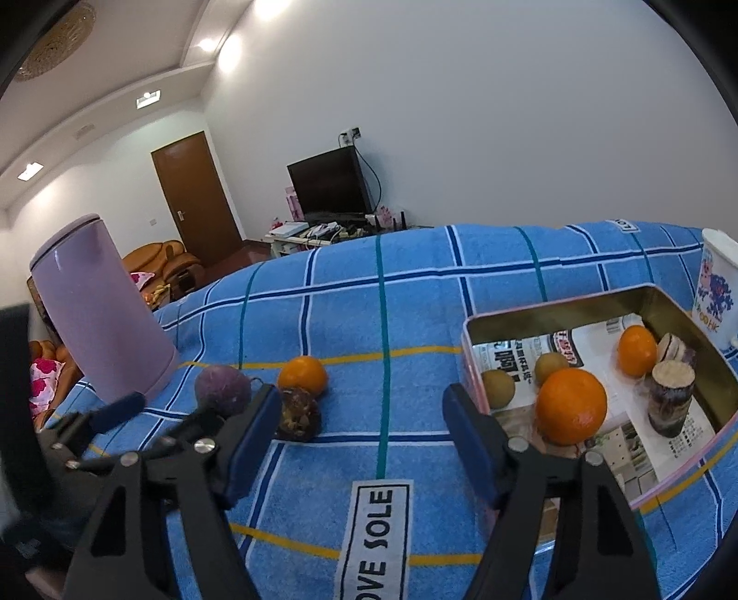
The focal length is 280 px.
the spot at column 550, row 516 range from camera (m)	0.095
the pink tin at column 553, row 307 camera range (m)	0.173
depth at the spot at column 257, row 335 (m)	0.284
farther item, the spot at column 328, row 242 vs the spot at column 379, row 331	spot at column 328, row 242
the spot at column 193, row 116 to the spot at column 522, row 192 depth separation (m)	1.940
